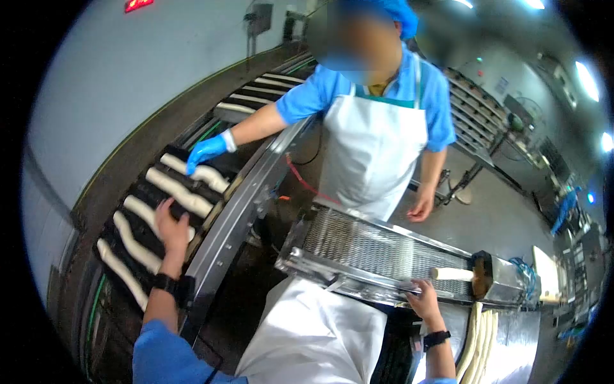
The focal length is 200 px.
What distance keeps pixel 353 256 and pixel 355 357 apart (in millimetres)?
331

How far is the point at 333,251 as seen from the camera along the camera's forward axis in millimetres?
593

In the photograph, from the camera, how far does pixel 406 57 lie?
0.452 meters

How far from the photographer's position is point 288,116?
58.2 cm

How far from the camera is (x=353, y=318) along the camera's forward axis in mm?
611

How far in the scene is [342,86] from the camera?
52.9cm

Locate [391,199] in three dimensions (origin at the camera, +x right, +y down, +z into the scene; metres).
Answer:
(0.327, 0.026, 0.867)

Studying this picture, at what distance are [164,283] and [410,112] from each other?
782 millimetres

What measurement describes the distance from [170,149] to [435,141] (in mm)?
1040

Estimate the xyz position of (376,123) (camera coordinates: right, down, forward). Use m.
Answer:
(0.165, -0.208, 0.538)

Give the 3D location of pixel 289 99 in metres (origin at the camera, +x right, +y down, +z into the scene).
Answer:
(-0.098, -0.301, 0.566)

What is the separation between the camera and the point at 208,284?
45.1 centimetres

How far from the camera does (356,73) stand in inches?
20.15

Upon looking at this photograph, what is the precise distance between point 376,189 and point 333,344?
0.572 m

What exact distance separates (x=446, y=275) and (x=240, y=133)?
2.846ft

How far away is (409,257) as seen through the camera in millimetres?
624

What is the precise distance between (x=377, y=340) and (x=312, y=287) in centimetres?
32.2

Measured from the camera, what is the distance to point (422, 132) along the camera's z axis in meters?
0.559
